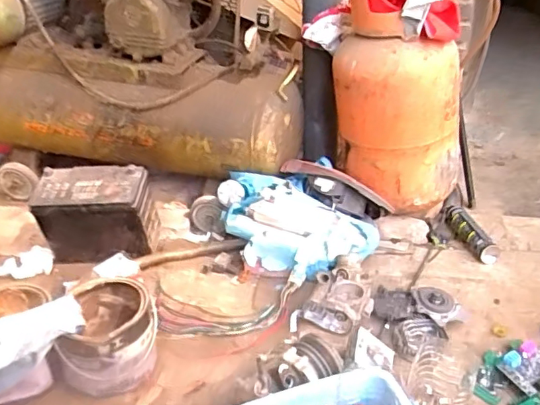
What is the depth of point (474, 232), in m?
1.26
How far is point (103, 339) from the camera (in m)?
0.86
